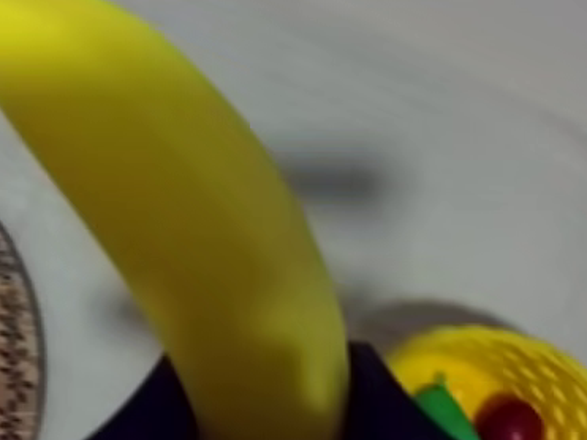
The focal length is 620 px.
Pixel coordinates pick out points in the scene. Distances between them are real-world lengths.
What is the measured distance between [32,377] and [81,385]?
3.4 cm

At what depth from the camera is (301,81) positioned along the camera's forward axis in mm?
439

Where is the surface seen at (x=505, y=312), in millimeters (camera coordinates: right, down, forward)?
(154, 67, 425)

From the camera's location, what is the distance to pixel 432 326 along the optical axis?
41.8 cm

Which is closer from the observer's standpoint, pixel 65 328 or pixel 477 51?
pixel 65 328

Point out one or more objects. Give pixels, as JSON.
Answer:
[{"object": "banana", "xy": [155, 195]}]

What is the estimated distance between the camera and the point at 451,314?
42.1 centimetres

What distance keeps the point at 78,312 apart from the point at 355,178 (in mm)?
212

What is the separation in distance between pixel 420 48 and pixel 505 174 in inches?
4.55

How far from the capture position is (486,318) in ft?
1.387

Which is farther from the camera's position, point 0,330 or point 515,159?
point 515,159

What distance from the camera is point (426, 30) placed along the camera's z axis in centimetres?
43.1

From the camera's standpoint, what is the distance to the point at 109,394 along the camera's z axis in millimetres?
385

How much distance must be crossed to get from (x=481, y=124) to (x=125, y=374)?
314mm

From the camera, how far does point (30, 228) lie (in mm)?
399

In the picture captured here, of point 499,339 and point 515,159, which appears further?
point 515,159

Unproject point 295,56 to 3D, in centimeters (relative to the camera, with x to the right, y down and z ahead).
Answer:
(0.1, -12.0, 44.3)

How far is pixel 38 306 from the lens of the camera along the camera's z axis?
0.389m
